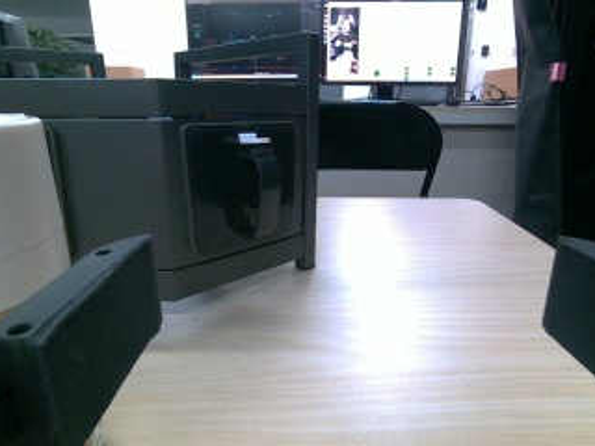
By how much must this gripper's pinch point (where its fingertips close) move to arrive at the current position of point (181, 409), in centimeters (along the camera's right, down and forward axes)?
(-5.4, 6.0, 3.3)

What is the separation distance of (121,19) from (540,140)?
3.773 metres

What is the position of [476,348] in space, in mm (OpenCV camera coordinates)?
(81, 56, 178)

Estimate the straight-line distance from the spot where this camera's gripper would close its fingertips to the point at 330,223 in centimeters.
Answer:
25.1

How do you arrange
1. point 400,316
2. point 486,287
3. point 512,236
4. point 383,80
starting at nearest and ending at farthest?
1. point 400,316
2. point 486,287
3. point 512,236
4. point 383,80

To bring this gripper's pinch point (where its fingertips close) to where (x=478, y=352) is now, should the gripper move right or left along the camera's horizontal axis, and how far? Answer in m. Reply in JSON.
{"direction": "right", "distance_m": 0.067}

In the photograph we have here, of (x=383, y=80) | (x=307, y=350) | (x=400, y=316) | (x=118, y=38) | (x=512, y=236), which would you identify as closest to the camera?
(x=307, y=350)

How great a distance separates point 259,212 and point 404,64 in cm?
179.9

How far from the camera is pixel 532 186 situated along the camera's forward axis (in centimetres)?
124.3

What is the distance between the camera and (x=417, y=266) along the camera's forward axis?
269 mm

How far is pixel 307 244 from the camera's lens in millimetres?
254

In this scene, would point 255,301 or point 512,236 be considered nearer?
point 255,301

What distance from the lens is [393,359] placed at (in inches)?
6.76

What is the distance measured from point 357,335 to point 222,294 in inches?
3.25

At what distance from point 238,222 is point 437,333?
112 millimetres

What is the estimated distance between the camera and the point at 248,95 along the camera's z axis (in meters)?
0.203

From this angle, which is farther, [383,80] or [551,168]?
[383,80]

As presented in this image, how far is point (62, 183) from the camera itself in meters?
0.186

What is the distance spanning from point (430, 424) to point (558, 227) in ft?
4.336

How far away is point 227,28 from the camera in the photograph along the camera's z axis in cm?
182.4

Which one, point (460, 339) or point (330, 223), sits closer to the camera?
point (460, 339)

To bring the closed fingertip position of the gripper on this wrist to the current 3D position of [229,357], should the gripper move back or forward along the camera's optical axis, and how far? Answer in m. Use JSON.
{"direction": "forward", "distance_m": 0.062}

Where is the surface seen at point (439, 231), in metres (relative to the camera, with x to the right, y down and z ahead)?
(0.121, 0.007, 0.340)

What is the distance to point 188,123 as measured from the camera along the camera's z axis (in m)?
0.184

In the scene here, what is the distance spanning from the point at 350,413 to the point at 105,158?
14.7cm

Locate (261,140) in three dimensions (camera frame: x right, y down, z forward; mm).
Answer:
(-17, -40, 196)

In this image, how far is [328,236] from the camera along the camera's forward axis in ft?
1.076
